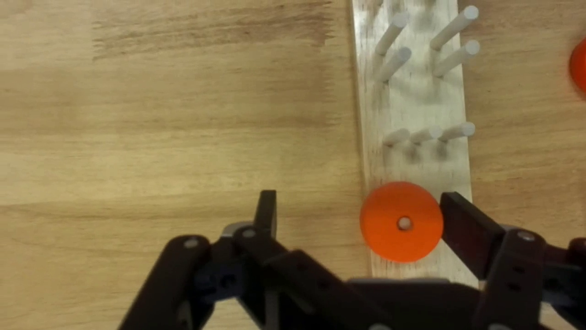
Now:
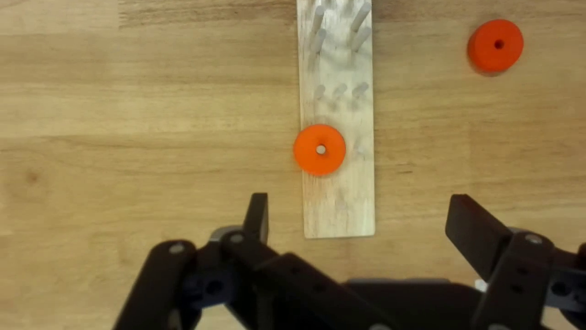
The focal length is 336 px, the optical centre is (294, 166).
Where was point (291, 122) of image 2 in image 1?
[326, 177]
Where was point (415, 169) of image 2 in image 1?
hidden
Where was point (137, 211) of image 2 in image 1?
[115, 306]
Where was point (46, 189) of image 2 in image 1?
out of view
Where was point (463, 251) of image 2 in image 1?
on the gripper
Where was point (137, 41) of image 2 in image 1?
[117, 76]
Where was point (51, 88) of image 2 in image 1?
[5, 142]
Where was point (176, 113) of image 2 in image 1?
[168, 170]
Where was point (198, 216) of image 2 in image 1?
hidden
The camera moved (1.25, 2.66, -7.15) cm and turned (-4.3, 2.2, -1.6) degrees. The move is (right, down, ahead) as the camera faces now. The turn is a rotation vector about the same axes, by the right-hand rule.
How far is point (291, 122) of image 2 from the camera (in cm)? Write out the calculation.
In image 1: (326, 177)
Lens distortion: small
With the camera's turn undone = (326, 177) rotated by (4.3, -2.2, 1.6) degrees = (313, 152)
Parallax in y = 152 - 122 = 30 px
Pixels from centre = 152 - 166 = -14 px
Depth = (focal length * move down - pixels from centre * move ahead) / parallax = (336 * 2.66 - (-14) * (-7.15)) / 30 = (893.76 - 100.1) / 30 = 793.66 / 30 = 26.5 cm
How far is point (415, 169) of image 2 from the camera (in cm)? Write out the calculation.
In image 1: hidden, so can't triangulate
Depth by eye ~ 26.2 cm
